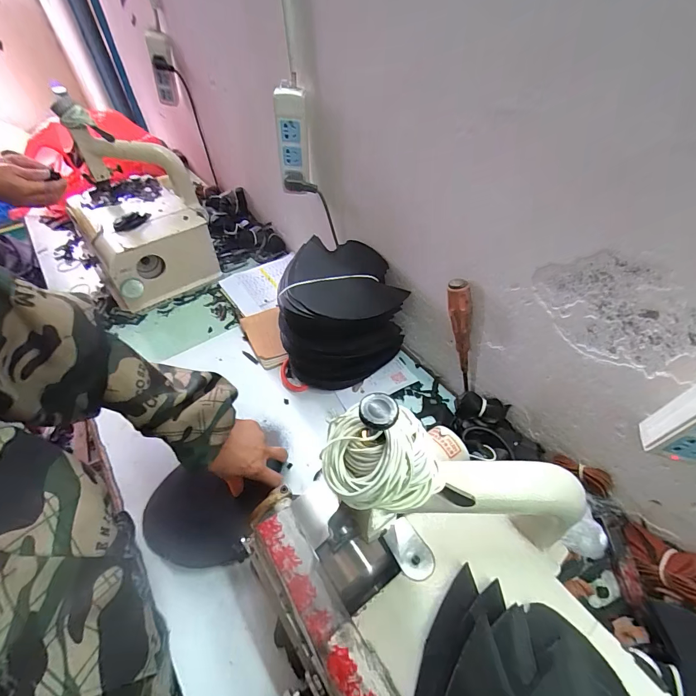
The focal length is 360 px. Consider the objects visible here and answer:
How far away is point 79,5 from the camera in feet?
5.631

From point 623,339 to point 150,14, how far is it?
110.1 cm

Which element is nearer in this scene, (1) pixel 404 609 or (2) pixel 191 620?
(1) pixel 404 609

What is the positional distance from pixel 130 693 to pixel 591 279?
1.748 ft

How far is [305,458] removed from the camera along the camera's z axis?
57.1 centimetres

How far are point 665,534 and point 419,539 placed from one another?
0.330 m

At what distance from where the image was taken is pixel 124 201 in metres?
0.829

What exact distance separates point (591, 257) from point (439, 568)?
13.63 inches

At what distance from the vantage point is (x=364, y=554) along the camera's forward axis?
36.2cm

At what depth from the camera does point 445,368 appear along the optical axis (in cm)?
65.8

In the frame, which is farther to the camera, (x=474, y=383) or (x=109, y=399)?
(x=474, y=383)

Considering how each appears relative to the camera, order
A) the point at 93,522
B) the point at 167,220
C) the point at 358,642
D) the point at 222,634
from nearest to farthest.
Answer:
the point at 93,522, the point at 358,642, the point at 222,634, the point at 167,220

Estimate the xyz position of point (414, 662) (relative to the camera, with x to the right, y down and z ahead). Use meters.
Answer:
(0.055, 0.261, 0.301)

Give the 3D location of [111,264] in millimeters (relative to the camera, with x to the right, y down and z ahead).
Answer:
(-477, -169, 729)

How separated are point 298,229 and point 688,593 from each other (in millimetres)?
1354

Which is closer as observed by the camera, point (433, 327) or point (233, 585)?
point (233, 585)

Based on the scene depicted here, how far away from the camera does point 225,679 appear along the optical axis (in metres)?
0.403

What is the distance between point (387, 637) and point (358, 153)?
699 mm

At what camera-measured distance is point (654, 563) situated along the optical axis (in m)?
0.435

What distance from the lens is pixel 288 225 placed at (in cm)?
138.6

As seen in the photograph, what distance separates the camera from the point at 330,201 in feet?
2.770

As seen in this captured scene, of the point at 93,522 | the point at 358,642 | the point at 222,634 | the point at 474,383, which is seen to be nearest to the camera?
the point at 93,522

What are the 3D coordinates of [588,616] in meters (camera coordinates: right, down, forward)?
(0.215, 0.241, 0.324)
